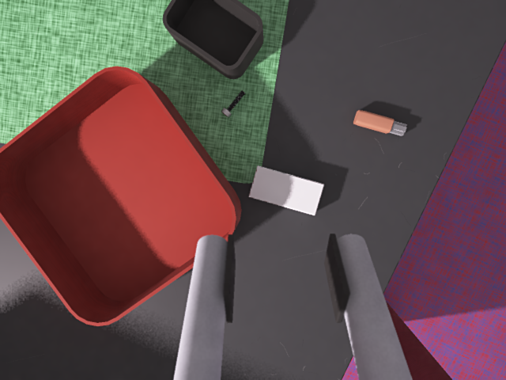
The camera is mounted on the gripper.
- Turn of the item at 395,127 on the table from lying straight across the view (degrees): 16
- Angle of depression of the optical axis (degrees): 85
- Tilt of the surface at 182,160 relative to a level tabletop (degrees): 0
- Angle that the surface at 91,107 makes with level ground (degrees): 89
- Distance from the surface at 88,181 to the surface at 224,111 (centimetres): 17.5
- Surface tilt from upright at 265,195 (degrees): 90
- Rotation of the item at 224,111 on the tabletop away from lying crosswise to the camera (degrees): 50
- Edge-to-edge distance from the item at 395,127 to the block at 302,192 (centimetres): 7.2
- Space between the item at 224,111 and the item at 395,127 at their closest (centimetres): 12.0
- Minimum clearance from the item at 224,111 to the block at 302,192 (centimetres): 6.0
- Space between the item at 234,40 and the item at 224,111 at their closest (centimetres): 1.4
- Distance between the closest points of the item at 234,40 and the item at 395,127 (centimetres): 12.4
